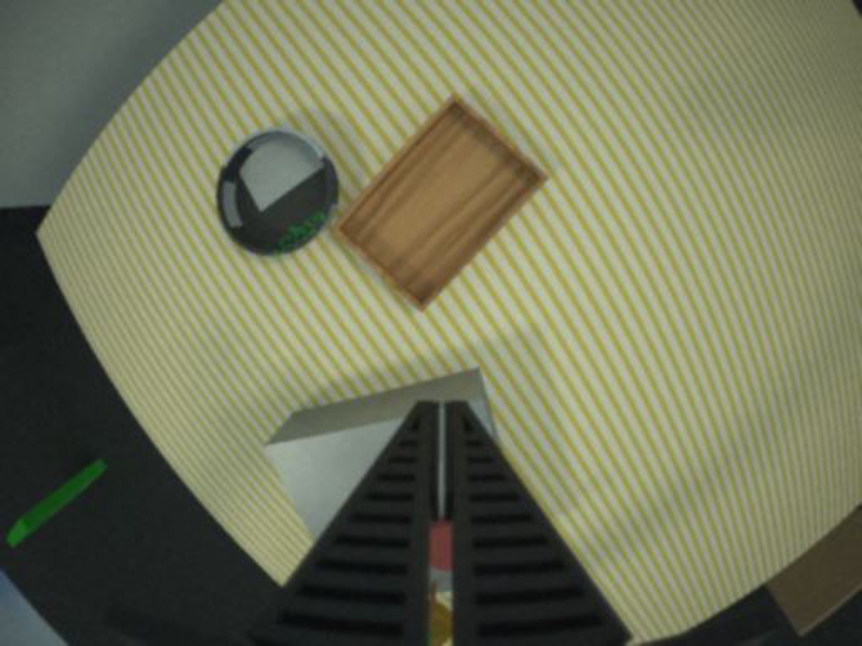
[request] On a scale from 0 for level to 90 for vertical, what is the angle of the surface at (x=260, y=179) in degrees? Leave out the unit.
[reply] 0
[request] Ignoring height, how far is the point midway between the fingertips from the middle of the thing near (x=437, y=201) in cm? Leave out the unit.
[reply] 6.8
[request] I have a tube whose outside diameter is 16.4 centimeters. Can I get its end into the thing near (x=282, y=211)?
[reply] no
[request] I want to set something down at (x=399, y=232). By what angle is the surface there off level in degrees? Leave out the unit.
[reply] 0
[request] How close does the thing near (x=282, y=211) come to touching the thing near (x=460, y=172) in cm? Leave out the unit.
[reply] 0.6
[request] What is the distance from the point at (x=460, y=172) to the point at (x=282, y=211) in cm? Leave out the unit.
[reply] 13.9
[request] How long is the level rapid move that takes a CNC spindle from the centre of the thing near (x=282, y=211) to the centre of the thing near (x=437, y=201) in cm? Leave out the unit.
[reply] 12.2
